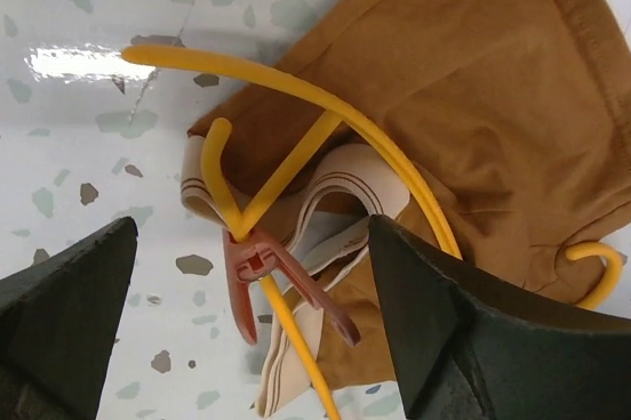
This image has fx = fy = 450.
Query: How deep is the brown underwear seen at <474, 42> relative to the fingertips, in the gripper's pointing direction?
(a) 2.3 inches
(b) 3.3 inches
Result: a
Query: sideways move needed to align with the brown underwear seen at <474, 42>?
(a) left: 3.2 inches
(b) right: 3.2 inches
Result: b
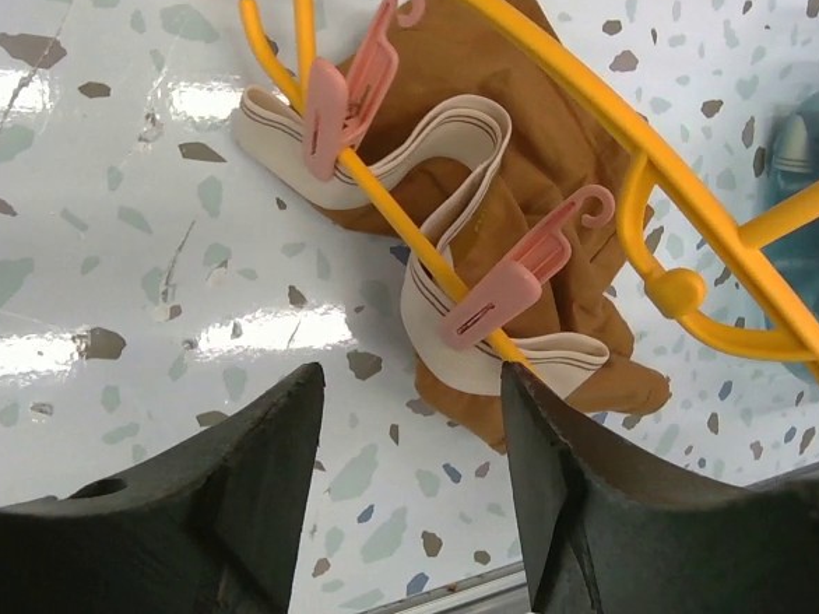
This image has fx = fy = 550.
Query: How deep is the pink clip seen at <510, 288> relative to the fingertips, in the gripper's pointing direction?
(a) 1.3 inches
(b) 2.5 inches
(c) 4.9 inches
(d) 9.4 inches
Result: a
Query: sideways move needed to align with the pink clip seen at <510, 288>?
(a) left: 1.2 inches
(b) right: 1.2 inches
Result: b
